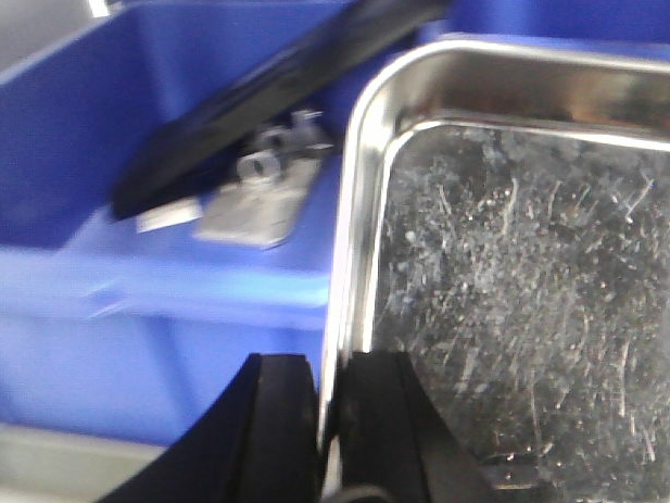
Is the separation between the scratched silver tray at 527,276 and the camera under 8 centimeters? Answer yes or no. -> no
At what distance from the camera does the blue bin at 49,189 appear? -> 49.0 centimeters
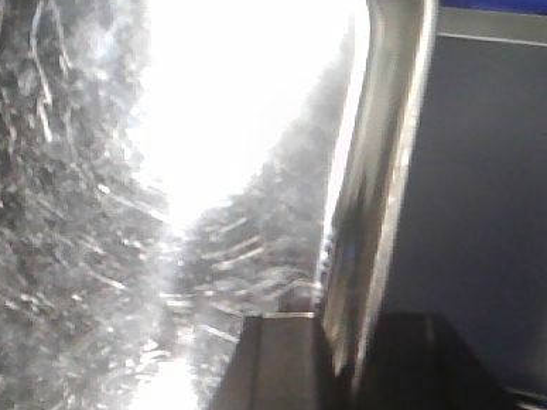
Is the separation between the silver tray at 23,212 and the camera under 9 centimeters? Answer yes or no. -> no
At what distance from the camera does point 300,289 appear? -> 14.1 centimeters
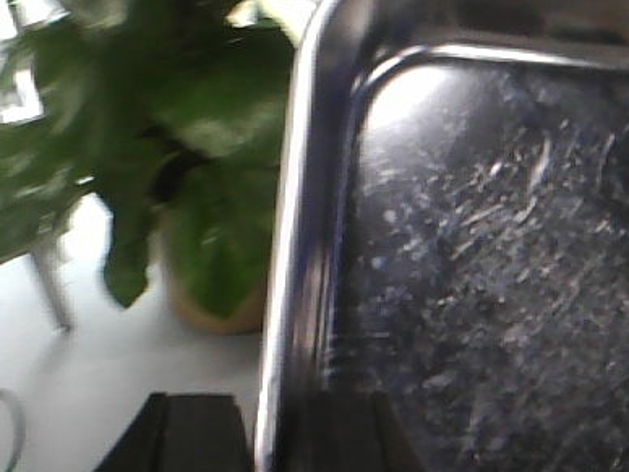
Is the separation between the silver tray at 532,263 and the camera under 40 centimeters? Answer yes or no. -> yes
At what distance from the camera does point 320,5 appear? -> 16.0 centimeters
